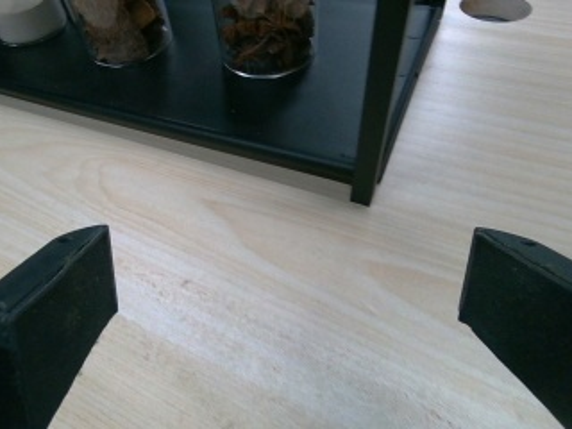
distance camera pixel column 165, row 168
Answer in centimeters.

~21.2 centimeters.

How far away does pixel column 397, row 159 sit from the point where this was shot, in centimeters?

~21.1 centimeters.

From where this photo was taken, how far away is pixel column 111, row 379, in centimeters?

~14.3 centimeters.

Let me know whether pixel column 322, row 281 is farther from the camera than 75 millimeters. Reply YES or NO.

YES.

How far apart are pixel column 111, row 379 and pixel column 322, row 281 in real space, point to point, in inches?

~3.6 inches.

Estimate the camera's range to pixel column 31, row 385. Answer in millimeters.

~59 millimeters.

